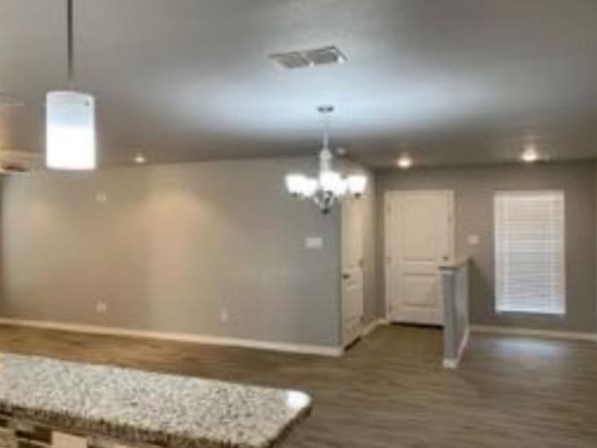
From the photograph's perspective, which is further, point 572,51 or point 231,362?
point 231,362

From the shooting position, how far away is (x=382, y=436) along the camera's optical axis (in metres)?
3.92

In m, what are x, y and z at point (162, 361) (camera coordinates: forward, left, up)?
(6.01, 1.60, -1.61)

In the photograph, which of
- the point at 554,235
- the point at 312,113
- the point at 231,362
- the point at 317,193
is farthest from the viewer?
the point at 554,235

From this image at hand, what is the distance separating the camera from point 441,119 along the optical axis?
4258 millimetres

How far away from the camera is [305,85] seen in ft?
10.5

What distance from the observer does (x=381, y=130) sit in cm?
481

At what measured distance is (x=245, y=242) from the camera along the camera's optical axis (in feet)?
22.3

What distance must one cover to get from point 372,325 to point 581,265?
310 centimetres

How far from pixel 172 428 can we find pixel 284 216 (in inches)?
216

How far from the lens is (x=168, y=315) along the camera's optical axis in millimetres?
7234

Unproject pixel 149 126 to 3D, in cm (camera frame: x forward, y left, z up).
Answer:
(458, 133, 87)

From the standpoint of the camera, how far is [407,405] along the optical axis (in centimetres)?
457

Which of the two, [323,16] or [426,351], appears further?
[426,351]

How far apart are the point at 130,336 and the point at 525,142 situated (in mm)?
5767

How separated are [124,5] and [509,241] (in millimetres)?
6841

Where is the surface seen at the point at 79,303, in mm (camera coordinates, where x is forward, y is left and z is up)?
(7802, 3336, -1208)

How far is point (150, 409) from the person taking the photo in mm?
1261

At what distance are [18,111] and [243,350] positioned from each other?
3.86 metres

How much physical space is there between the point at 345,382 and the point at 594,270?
14.0ft

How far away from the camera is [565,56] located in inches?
105

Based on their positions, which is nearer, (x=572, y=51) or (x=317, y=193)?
(x=572, y=51)

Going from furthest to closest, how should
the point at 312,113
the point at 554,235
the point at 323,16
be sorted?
the point at 554,235 > the point at 312,113 > the point at 323,16
